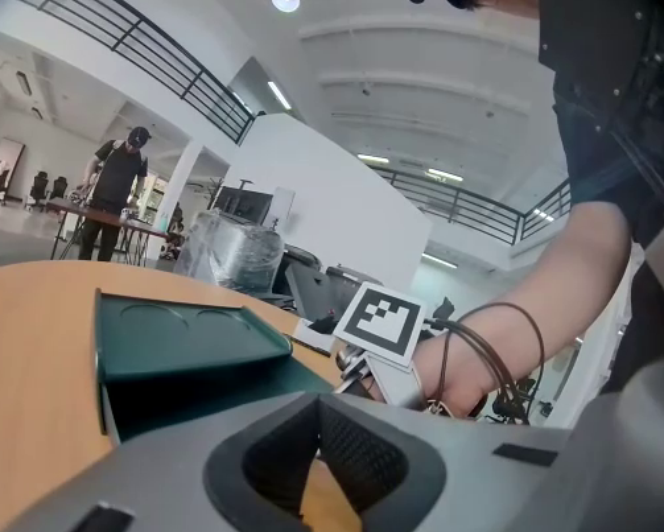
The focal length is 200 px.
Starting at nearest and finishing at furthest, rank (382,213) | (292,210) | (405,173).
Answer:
(382,213) → (292,210) → (405,173)

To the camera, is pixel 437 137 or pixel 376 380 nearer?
pixel 376 380

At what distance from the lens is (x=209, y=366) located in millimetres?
176

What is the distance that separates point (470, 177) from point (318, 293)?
24.929ft

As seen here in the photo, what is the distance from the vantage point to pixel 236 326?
0.981ft

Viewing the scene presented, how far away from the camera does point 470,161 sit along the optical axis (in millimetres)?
5416

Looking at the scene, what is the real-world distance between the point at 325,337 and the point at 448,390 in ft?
1.505

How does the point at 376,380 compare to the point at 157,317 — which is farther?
the point at 157,317

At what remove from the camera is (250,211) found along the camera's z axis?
2.986 meters

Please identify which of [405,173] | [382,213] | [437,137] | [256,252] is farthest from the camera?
[437,137]

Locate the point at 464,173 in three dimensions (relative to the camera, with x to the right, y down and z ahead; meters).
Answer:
(4.545, -3.285, 6.030)

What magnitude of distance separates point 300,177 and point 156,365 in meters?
3.570

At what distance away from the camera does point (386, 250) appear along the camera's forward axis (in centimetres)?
263.7

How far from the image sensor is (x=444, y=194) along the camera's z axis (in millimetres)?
4144

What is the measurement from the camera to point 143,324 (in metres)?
0.170

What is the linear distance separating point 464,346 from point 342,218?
9.411 ft

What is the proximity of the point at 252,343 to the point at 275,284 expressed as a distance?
5.985 ft

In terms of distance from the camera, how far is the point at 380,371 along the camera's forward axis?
5.31 inches

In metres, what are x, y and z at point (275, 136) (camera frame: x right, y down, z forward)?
(-1.138, -2.722, 3.739)

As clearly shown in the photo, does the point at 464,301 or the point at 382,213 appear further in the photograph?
the point at 464,301

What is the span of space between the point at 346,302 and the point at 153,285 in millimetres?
1473

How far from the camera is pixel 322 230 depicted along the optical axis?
2959mm

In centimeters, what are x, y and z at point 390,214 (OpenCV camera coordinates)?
(80.3, -72.1, 271.1)
